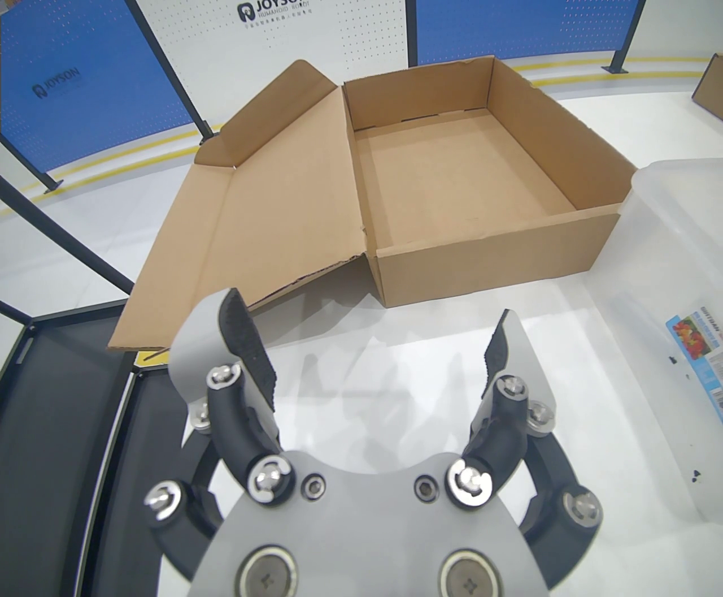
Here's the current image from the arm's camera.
**Question:** Which one is less deep in the scene, the point at (301,4) or the point at (102,423)? Reply in plain English.
**Answer:** Between the point at (301,4) and the point at (102,423), the one more in the foreground is the point at (102,423).

**Question:** Which one is less deep in the scene, the point at (92,224) or the point at (441,393)? Reply in plain English.
**Answer:** Between the point at (92,224) and the point at (441,393), the one more in the foreground is the point at (441,393).

**Question:** Which one is less deep in the scene, the point at (92,491) or the point at (148,101)? Reply in plain English.
**Answer:** Between the point at (92,491) and the point at (148,101), the one more in the foreground is the point at (92,491).

**Question:** Camera-to-point at (461,289) range? [cm] Reply in plain English.
**Answer:** The camera is separated from the point at (461,289) by 22.0cm.

**Question:** The point at (92,224) is how far from the point at (92,491)? [cm] Reply in plain English.
**Answer:** The 3D distance between the point at (92,491) and the point at (92,224) comes to 127.1cm.

